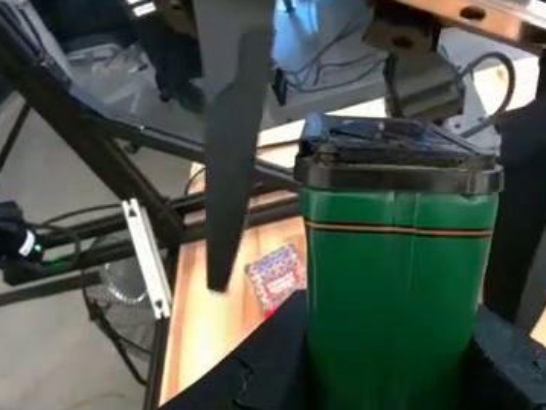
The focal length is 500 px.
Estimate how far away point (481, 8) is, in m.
0.120
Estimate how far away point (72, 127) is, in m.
0.513
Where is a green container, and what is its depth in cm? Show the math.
Location: (389, 279)
Opposite edges: (308, 311), (476, 311)
Apparent span = 476 - 308 = 168 px
Physical span: about 2.6 cm
Distance = focal length * physical span / apparent span = 500 * 2.6 / 168 = 7.7 cm
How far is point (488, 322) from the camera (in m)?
0.085
